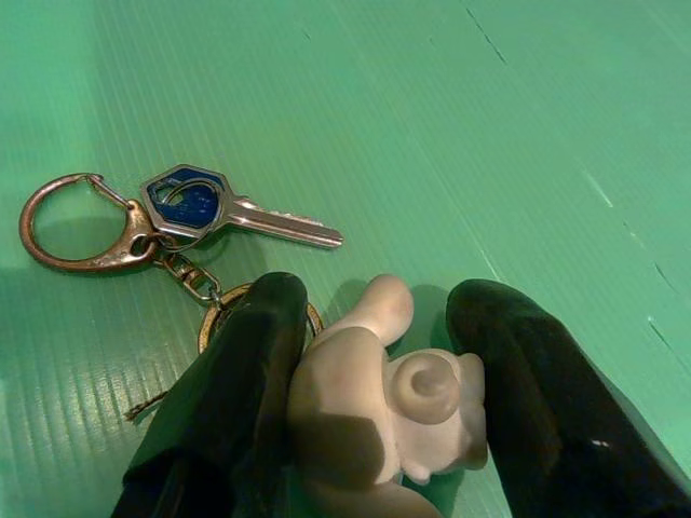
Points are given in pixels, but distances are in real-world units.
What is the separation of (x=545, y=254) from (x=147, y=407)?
0.375ft

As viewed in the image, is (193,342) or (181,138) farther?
(181,138)

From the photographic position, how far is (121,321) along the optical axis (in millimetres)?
102

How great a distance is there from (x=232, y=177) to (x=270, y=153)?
0.01 m

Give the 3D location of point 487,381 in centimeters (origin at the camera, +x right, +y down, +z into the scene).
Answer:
(2.6, 2.3, 8.3)

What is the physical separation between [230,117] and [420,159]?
0.06 metres

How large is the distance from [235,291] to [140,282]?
0.02 meters

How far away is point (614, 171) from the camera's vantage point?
0.15m

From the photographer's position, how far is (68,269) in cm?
10.3

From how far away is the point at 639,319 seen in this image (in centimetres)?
12.6

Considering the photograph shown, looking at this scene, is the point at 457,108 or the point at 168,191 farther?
the point at 457,108

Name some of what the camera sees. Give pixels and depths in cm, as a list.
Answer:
- pale figurine charm (378,404): 7.6 cm

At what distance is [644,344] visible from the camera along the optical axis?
0.404 feet

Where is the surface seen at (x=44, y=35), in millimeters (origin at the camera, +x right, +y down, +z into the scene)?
(-96, -71, 138)

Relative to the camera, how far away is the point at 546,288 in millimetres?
127

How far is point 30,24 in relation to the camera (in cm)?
13.8

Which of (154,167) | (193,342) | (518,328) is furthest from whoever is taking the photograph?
(154,167)

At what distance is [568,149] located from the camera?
0.496 ft
